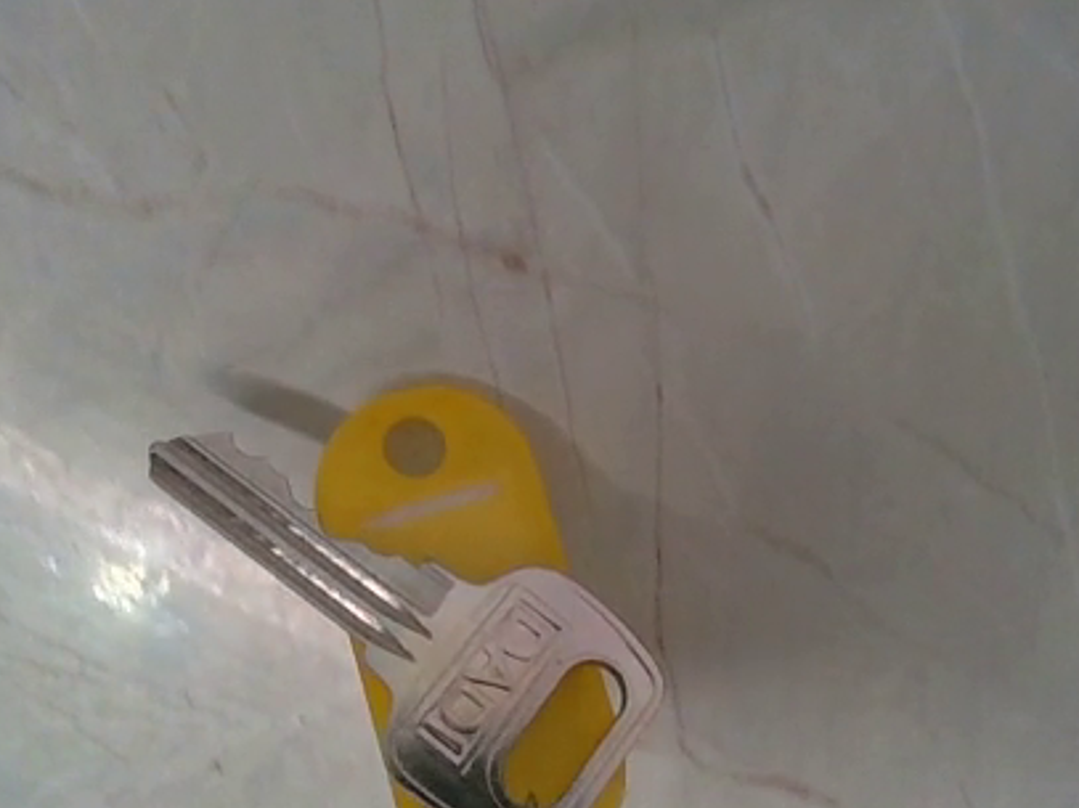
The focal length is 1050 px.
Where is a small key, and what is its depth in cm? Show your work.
Pixel: (467, 655)
Edges: (153, 462), (614, 769)
Span in pixels = √((614 - 153)² + (769 - 462)²) = 554 px
Real span ≈ 5.7 cm
Depth = focal length × real span / span in pixels = 1050 × 5.7 / 554 = 10.8 cm
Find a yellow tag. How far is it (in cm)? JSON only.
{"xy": [428, 475], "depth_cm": 10.2}
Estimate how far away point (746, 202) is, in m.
0.096
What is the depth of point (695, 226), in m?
0.097
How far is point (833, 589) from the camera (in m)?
0.110
